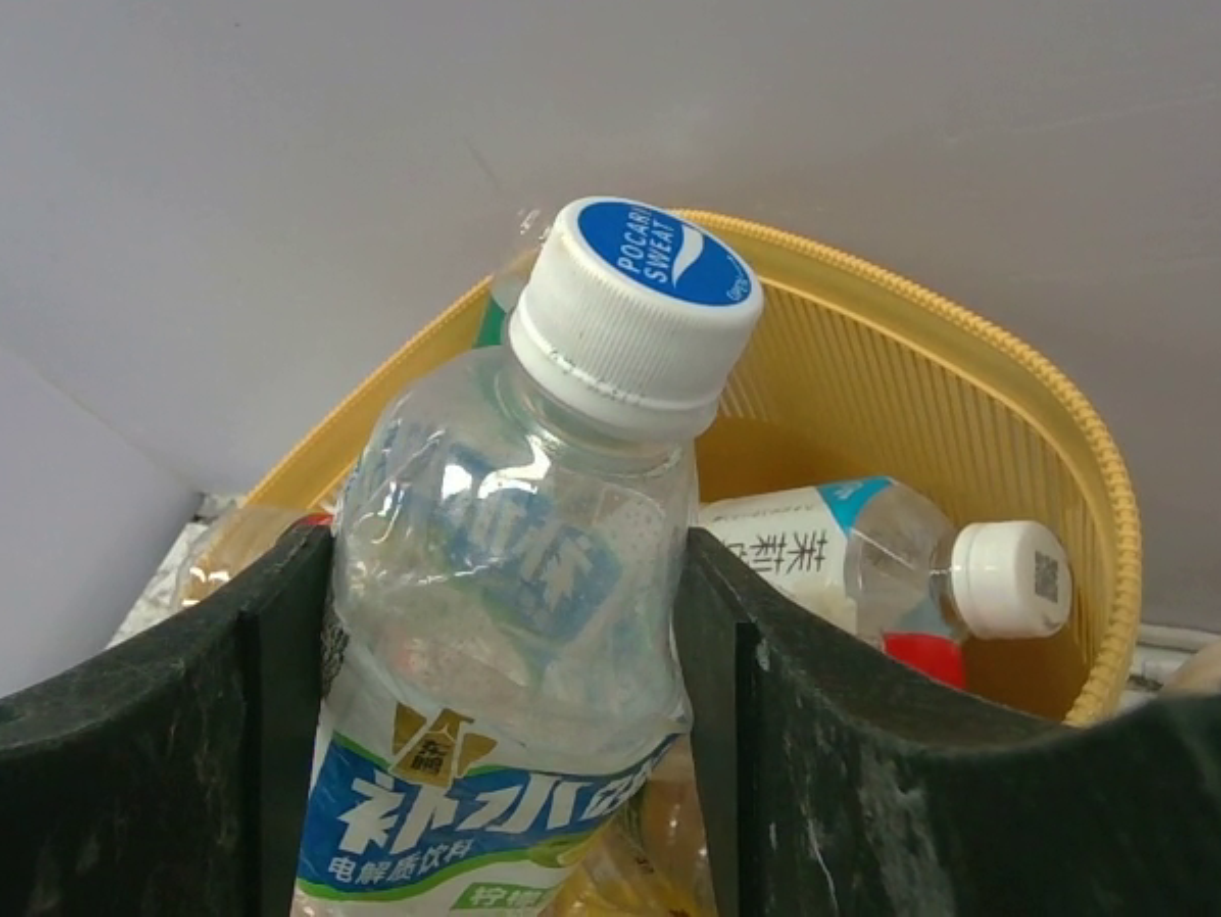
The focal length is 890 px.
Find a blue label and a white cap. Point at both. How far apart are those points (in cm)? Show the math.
Blue label: at (672, 258), depth ≈ 13.0 cm
White cap: at (642, 303), depth ≈ 12.1 cm
Offset in the image plane ≈ 1.0 cm
Depth offset = 13.0 - 12.1 = 0.9 cm
Total distance = √(offset in the image plane² + depth offset²) = √(1.0² + 0.9²) = 1.3 cm
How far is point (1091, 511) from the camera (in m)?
0.190
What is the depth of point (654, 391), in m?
0.126
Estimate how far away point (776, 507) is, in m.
0.246
